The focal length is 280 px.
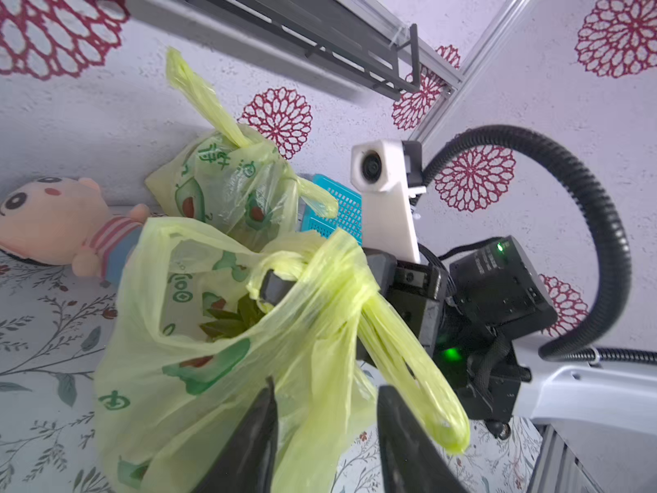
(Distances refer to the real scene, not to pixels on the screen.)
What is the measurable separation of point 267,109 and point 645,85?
0.71 metres

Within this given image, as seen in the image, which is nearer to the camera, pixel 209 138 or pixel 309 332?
pixel 309 332

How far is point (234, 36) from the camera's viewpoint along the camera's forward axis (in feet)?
1.27

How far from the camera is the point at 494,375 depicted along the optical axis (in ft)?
0.73

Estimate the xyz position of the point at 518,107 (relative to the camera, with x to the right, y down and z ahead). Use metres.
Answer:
(0.450, -0.309, 0.637)

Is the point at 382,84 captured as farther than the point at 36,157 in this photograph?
Yes

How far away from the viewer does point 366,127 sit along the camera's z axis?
690 millimetres

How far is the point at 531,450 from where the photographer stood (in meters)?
0.57

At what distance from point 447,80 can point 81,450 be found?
0.89 metres

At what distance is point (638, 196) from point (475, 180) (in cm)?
30.2

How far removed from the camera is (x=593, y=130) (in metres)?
0.55

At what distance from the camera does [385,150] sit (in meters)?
0.18

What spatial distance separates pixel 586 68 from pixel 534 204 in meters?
0.27

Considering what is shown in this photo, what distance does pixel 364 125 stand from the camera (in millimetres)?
682

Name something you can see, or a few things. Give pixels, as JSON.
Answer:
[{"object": "bag", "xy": [199, 362]}]

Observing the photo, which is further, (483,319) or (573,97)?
(573,97)

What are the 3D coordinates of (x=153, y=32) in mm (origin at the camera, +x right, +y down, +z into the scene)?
(-210, -243, 335)

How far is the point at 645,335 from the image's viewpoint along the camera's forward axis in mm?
539
